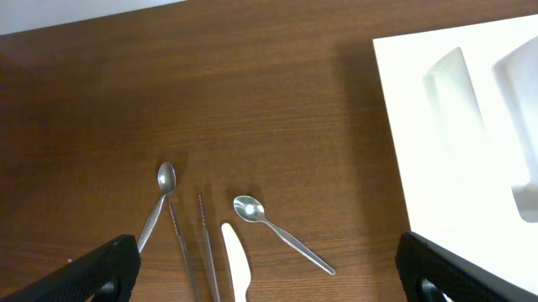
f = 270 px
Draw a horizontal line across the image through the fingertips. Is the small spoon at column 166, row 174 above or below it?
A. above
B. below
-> A
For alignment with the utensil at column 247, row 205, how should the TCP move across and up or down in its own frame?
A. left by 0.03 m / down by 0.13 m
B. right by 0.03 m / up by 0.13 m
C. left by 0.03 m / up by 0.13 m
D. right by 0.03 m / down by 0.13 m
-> A
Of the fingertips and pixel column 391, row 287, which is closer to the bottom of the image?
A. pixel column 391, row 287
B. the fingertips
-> A
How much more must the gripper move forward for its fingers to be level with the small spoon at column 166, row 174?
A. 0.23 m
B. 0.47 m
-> A
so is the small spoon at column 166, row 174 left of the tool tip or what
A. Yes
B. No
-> A
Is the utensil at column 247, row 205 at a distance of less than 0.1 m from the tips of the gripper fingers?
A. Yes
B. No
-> B
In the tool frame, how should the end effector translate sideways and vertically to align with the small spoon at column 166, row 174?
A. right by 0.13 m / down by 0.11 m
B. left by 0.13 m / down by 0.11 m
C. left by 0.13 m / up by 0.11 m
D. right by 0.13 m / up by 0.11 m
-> B
